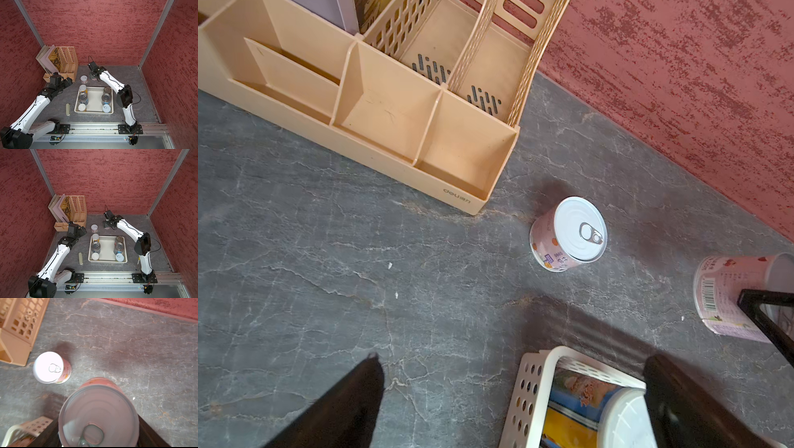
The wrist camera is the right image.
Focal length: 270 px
Question: How far away from the viewer does the gripped pink can @ (724, 294) sit? Use cm.
Answer: About 24.7 cm.

Question: Should the end effector go left or right so it's aligned with the gripped pink can @ (724, 294)?
Answer: Right.

